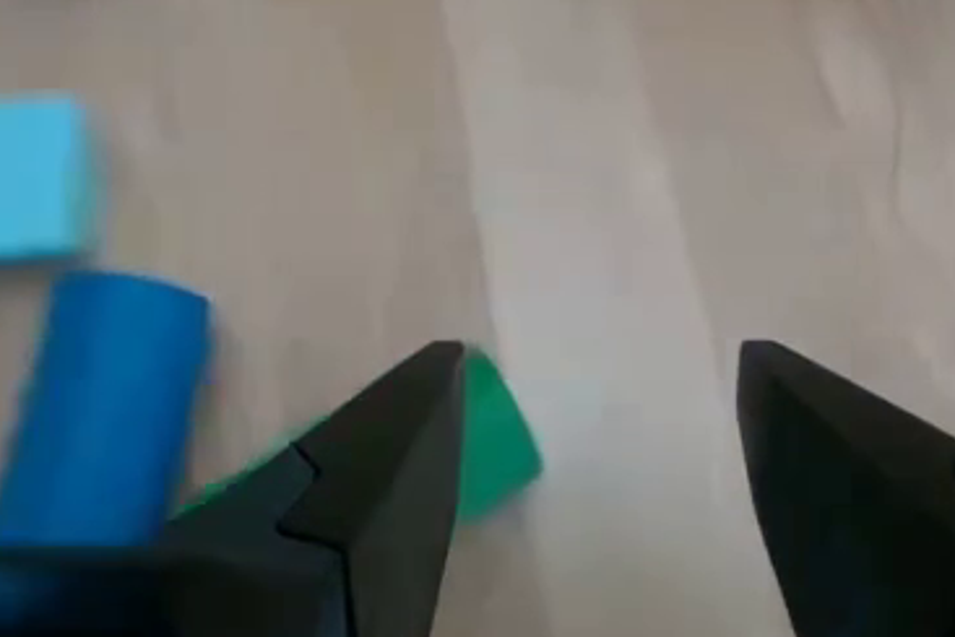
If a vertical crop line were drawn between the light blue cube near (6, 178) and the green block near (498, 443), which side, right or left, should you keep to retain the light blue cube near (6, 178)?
left

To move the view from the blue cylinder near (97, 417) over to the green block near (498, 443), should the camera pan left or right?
right

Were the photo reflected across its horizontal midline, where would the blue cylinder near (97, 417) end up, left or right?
left

